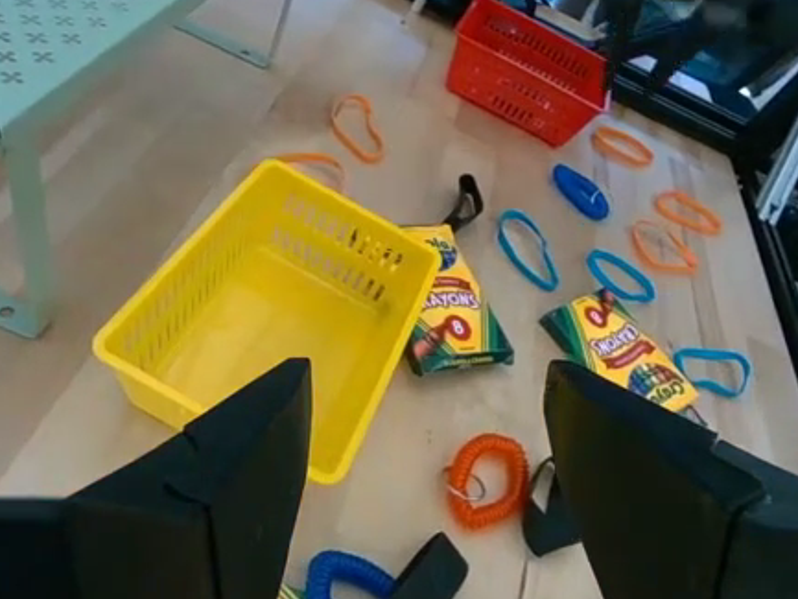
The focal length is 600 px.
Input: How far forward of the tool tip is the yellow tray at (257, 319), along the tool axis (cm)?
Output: 21.0 centimetres
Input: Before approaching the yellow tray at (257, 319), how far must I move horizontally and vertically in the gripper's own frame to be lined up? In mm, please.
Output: left: 73 millimetres, down: 79 millimetres
